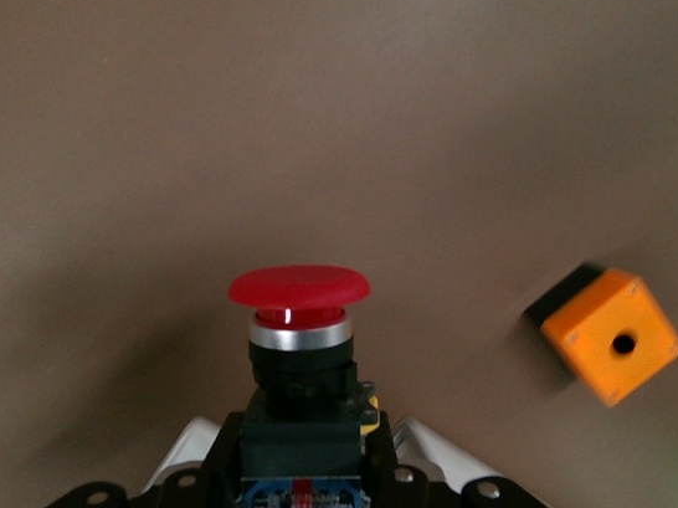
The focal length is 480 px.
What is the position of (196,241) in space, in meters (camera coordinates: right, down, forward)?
(-0.111, -0.010, 0.375)

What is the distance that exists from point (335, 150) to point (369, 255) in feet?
0.287

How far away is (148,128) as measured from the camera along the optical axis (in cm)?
35.4

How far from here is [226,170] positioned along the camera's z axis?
1.202ft

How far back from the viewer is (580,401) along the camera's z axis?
44.4 cm

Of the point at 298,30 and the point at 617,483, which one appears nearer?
the point at 298,30

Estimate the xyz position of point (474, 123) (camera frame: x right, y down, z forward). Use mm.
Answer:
(107, -103, 381)

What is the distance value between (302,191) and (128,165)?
5.15 inches

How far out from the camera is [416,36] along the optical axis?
1.188ft

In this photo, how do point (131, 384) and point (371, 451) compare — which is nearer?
point (371, 451)

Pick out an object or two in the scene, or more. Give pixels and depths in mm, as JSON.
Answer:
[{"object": "button", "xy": [299, 334], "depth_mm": 127}]

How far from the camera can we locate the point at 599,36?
377 millimetres

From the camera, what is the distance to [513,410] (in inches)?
17.23

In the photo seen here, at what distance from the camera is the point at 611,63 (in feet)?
1.256

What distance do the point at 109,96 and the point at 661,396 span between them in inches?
21.57

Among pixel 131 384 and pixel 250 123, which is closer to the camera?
pixel 250 123

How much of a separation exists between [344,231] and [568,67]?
0.219 meters

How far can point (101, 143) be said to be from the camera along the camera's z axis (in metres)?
0.352
